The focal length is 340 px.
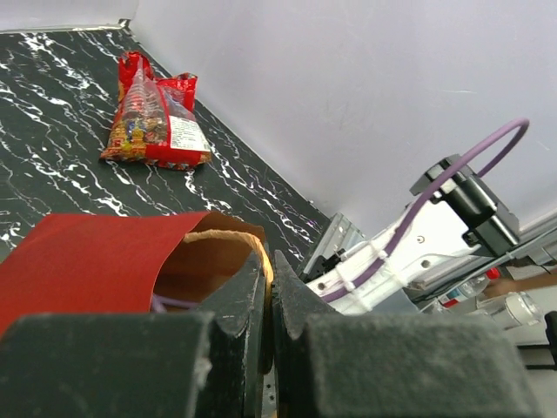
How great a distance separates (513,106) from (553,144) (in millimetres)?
101

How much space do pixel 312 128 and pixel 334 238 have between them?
26.6 centimetres

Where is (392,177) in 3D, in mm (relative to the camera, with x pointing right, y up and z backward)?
(280, 79, -789)

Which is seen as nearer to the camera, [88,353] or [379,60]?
[88,353]

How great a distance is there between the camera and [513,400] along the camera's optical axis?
0.028 metres

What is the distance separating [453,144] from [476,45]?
187 mm

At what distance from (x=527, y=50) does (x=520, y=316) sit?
21.42 inches

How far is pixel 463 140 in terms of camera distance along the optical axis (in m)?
0.689

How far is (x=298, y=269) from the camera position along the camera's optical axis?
0.689 meters

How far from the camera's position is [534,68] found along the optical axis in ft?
1.934

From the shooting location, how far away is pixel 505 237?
0.276 metres

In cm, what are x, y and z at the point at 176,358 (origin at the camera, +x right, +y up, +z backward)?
(-0.9, -1.3, -3.1)

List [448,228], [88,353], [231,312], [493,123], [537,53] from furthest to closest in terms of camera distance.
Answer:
[493,123] > [537,53] > [448,228] > [231,312] > [88,353]

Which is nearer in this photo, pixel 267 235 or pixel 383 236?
pixel 383 236

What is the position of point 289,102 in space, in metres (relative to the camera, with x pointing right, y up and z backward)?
(0.040, 0.255, -0.798)

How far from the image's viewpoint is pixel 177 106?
64.3 centimetres

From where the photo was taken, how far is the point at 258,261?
124mm

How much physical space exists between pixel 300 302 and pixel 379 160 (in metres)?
0.749

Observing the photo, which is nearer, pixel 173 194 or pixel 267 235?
pixel 173 194

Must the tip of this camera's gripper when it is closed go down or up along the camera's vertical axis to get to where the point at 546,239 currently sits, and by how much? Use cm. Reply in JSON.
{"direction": "down", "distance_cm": 3.7}

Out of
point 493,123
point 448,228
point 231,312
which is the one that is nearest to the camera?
point 231,312

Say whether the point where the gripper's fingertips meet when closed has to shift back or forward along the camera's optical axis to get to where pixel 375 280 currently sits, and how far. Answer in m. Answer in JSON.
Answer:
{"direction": "forward", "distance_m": 0.149}

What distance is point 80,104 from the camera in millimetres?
619

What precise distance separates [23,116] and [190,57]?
442 mm

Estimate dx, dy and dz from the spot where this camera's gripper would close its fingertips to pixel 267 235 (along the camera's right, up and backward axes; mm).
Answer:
(-8, -30, -546)

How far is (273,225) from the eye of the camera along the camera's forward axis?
2.380 ft

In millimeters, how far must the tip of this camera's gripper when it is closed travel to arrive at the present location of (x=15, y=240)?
423
